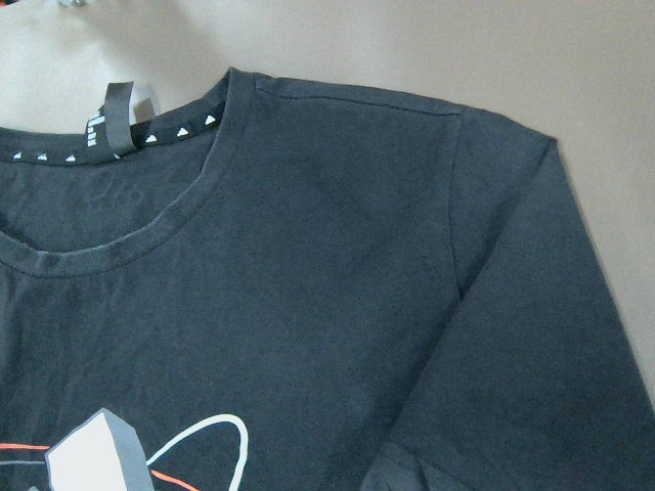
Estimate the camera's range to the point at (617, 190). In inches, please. 9.3
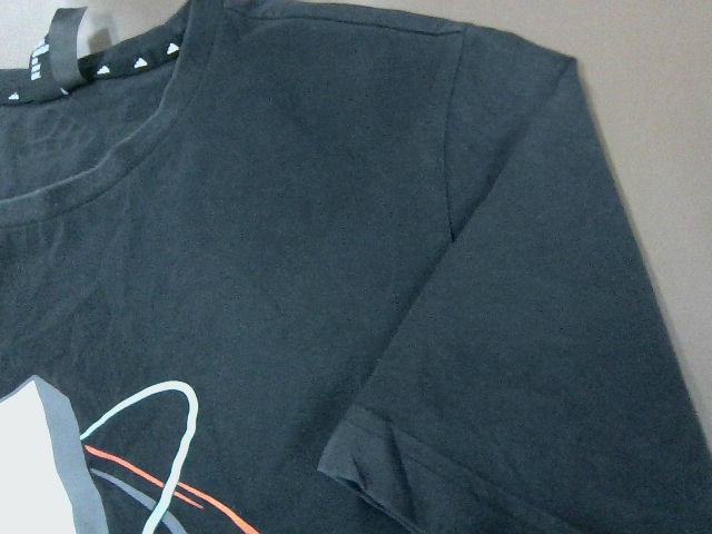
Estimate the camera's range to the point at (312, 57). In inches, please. 9.9
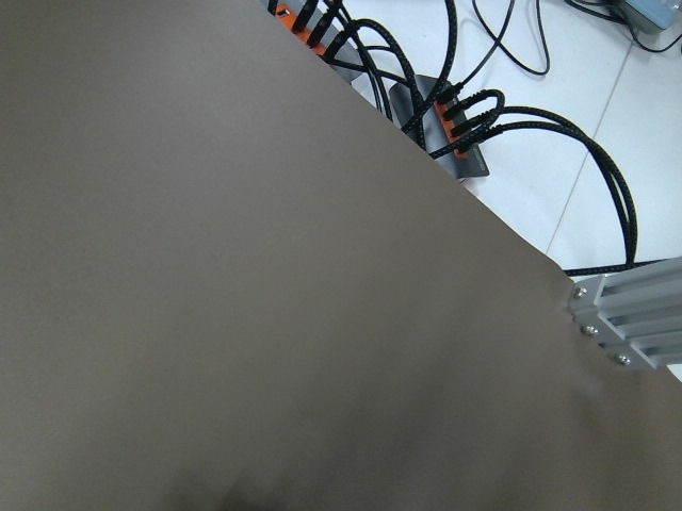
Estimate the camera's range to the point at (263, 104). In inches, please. 11.3
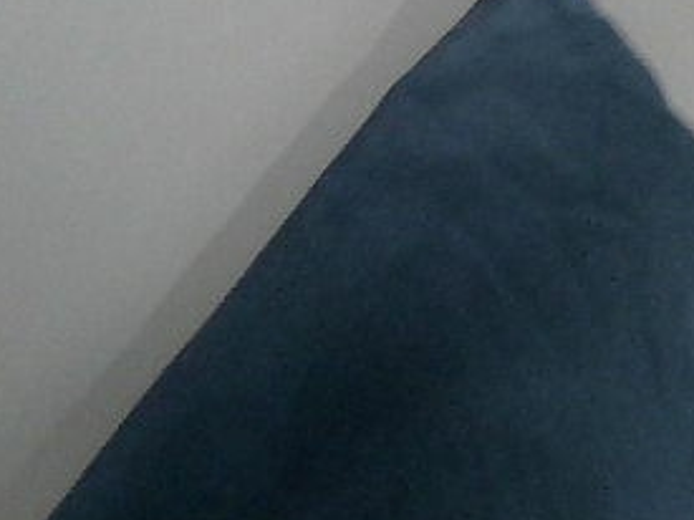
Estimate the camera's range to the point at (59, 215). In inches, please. 10.5
